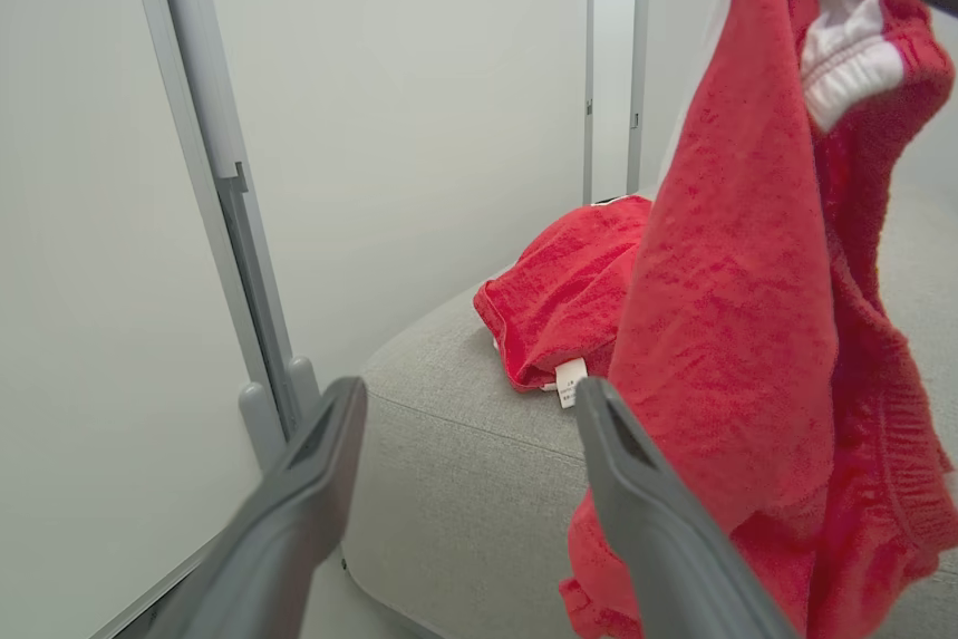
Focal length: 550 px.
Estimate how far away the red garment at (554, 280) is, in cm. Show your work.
True size ≈ 14.9 cm
Endpoints: (524, 392), (574, 210)
Size in the image = sqrt((574 - 524)^2 + (392 - 210)^2) = 189 px
Depth = focal length * true size / size in the image = 550 * 14.9 / 189 = 43.4 cm
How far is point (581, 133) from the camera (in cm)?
143.2
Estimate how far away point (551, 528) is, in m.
0.369
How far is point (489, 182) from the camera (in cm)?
108.7
